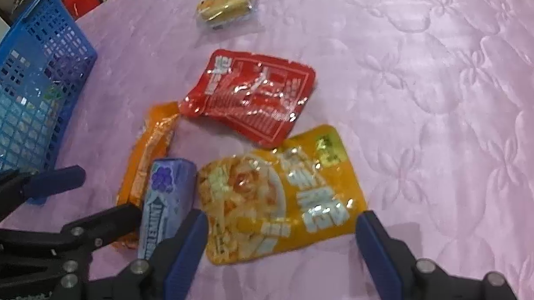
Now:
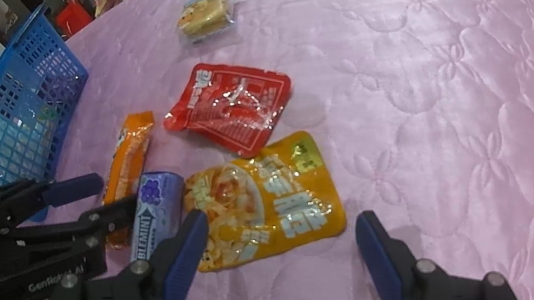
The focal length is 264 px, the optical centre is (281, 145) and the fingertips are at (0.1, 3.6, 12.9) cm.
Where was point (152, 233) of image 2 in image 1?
[163, 222]
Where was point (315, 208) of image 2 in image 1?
[338, 203]
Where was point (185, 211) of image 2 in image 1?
[199, 200]
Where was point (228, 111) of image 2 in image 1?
[249, 100]
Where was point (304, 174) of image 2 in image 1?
[328, 168]
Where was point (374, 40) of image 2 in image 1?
[398, 39]
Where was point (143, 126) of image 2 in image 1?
[167, 117]
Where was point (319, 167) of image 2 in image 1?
[343, 162]
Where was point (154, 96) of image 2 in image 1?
[170, 81]
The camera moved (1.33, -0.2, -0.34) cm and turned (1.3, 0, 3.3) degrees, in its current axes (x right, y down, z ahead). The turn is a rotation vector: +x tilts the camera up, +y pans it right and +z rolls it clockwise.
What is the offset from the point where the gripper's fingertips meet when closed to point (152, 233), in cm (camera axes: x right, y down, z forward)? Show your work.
Same point in image 1: (163, 222)
Lens distortion: too large to triangulate
Estimated depth ≈ 13.6 cm
Right of the camera ≈ -7.6 cm
Down from the camera ≈ 5.2 cm
From the fingertips = (right, down, depth) - fingertips = (-7.6, 5.2, 13.6) - (0.1, 3.6, 12.9) = (-7.7, 1.6, 0.7) cm
Between the fingers? no
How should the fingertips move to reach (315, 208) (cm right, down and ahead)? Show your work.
Same point in image 1: (338, 203)
Lens distortion: small
Without the rotation = (338, 203) rotated by (-1.3, 0, -3.3) degrees = (342, 206)
Parallax in x = 342 - 315 = 27 px
Pixels from centre = 342 - 281 = 61 px
Depth = (focal length * move right - pixels from centre * move ahead) / parallax = (264 * 1.33 - 61 * (-0.34)) / 27 = (351.12 - (-20.74)) / 27 = 371.86 / 27 = 13.8 cm
Right of the camera = (x - centre x) * depth / focal length = (315 - 281) * 13.8 / 264 = 1.8 cm
Down from the camera = (y - centre y) * depth / focal length = (208 - 145) * 13.8 / 264 = 3.3 cm
From the fingertips = (right, down, depth) - fingertips = (1.8, 3.3, 13.8) - (0.1, 3.6, 12.9) = (1.7, -0.3, 0.9) cm
Between the fingers? maybe
